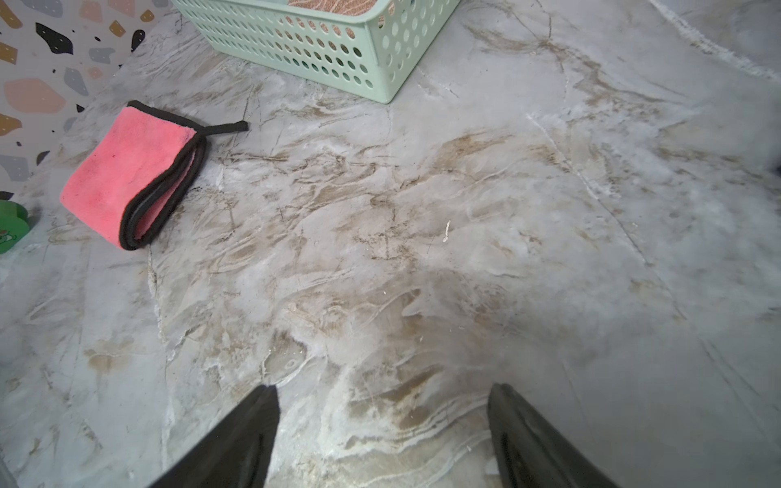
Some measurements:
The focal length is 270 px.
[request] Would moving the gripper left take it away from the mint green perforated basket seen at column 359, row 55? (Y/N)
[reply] N.
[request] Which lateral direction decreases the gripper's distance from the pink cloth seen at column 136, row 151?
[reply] Left.
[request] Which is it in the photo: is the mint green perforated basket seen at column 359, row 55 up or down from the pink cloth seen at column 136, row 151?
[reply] Up.
